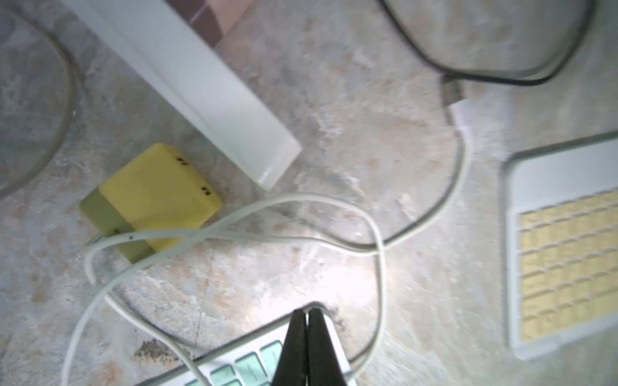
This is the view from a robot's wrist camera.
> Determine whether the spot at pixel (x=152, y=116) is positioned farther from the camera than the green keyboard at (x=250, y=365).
Nope
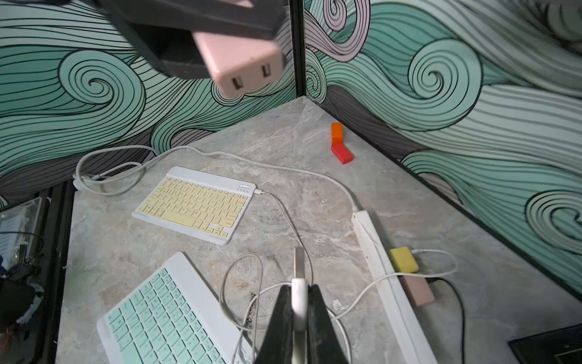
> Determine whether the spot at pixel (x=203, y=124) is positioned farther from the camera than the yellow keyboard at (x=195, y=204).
Yep
